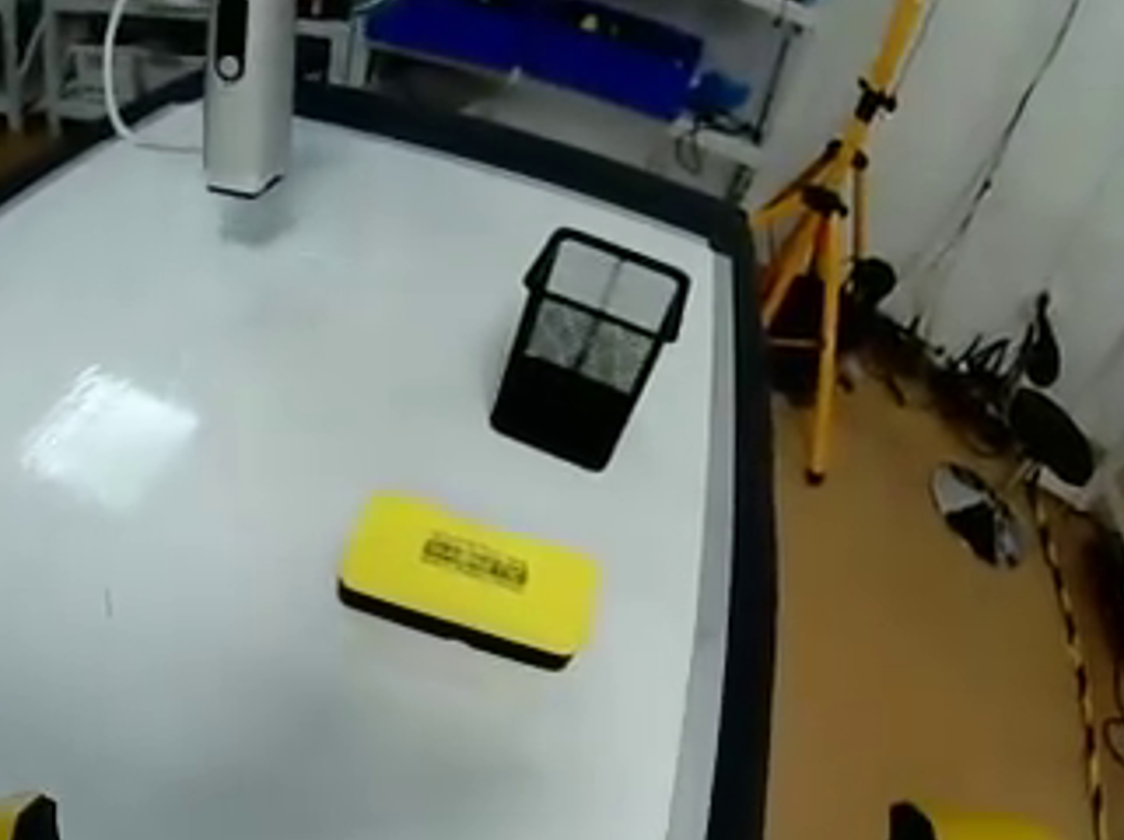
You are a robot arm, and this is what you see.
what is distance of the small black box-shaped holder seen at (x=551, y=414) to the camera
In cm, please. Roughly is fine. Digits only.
40
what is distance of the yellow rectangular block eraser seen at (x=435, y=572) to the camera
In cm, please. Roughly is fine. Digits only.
31
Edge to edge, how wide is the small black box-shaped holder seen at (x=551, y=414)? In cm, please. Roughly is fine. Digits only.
7
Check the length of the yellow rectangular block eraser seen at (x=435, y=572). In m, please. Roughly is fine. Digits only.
0.11
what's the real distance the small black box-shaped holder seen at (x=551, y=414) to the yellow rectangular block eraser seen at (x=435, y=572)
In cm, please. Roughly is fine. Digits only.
13
